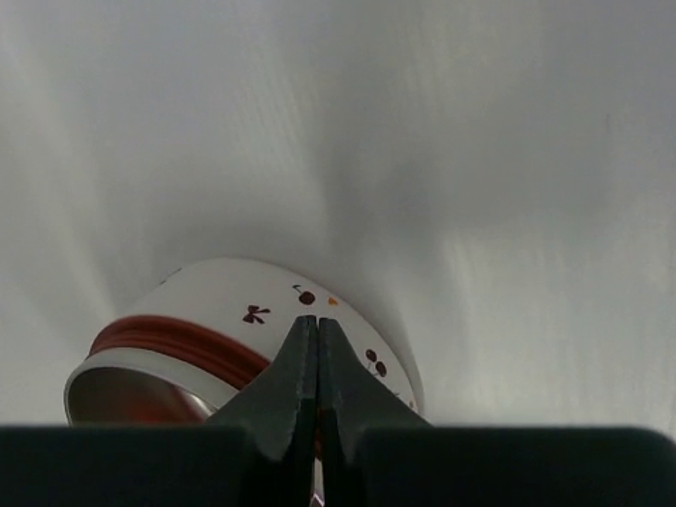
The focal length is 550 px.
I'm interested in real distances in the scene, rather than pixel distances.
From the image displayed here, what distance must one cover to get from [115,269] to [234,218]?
79 mm

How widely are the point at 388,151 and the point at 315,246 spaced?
0.043 m

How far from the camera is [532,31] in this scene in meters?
0.114

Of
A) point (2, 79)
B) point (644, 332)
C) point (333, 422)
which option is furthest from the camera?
point (2, 79)

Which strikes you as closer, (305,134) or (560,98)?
(560,98)

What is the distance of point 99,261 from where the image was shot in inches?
9.13

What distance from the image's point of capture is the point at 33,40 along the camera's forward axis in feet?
0.584

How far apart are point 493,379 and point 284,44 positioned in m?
0.115

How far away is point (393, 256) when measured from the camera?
0.532ft

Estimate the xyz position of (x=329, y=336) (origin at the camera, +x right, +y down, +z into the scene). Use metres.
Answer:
(-0.002, 0.018, 0.122)

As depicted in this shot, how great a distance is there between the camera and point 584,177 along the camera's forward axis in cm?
12.6

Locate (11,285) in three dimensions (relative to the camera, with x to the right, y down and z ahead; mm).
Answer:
(-170, 17, 281)

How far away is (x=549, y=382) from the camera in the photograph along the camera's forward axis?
0.162 metres

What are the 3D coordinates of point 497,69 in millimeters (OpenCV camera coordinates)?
(35, -40, 121)

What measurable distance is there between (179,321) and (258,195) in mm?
45

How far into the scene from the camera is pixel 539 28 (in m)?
0.113

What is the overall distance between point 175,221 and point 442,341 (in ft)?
0.331

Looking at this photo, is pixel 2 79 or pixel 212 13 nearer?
pixel 212 13

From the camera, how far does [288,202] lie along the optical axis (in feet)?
0.551

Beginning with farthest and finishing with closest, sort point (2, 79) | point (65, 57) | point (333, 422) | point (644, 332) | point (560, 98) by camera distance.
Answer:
1. point (2, 79)
2. point (65, 57)
3. point (644, 332)
4. point (560, 98)
5. point (333, 422)

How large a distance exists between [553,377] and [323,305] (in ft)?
0.232

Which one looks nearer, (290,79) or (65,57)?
(290,79)

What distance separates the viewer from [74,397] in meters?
0.185
